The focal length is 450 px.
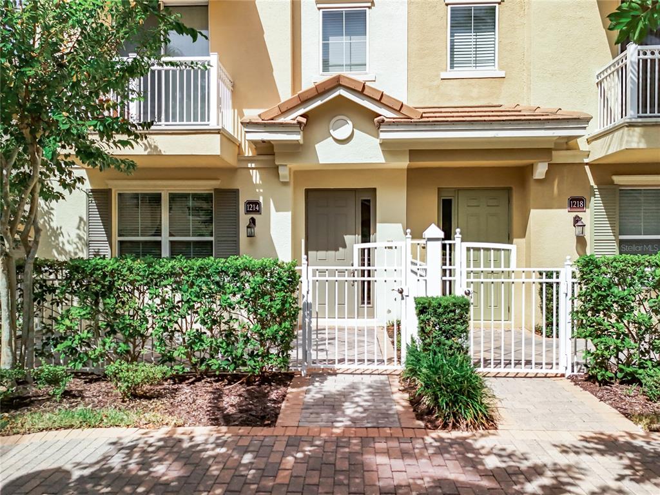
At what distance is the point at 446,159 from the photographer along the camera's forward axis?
857 cm

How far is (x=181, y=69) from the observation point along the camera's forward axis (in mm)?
7875

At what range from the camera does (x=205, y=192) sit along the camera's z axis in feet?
30.3

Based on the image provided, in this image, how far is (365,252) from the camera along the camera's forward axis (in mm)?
8617

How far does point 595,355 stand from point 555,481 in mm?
2648

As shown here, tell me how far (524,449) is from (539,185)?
234 inches

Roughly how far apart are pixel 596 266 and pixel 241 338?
15.3ft

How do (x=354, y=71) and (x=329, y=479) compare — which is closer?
(x=329, y=479)

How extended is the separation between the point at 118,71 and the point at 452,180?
647cm

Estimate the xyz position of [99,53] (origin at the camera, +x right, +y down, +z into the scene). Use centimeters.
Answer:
(-272, -229, 529)

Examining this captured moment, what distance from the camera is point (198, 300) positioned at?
19.0ft

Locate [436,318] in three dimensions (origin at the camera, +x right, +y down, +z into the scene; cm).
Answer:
(132, 88, 556)

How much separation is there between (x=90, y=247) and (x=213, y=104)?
13.0ft

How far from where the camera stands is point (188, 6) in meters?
9.37

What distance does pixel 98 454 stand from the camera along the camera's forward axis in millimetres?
4129

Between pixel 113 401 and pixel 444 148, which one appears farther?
pixel 444 148

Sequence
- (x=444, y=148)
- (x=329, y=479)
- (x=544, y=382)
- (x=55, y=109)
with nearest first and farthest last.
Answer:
(x=329, y=479) → (x=55, y=109) → (x=544, y=382) → (x=444, y=148)

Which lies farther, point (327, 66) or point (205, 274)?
point (327, 66)

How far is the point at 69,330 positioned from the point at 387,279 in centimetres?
426

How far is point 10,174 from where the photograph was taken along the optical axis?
18.1 ft

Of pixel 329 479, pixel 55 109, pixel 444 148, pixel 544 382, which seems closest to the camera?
pixel 329 479

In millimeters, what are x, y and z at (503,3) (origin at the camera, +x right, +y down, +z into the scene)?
(3534, -4982, 9148)

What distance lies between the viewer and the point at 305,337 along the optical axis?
20.3ft
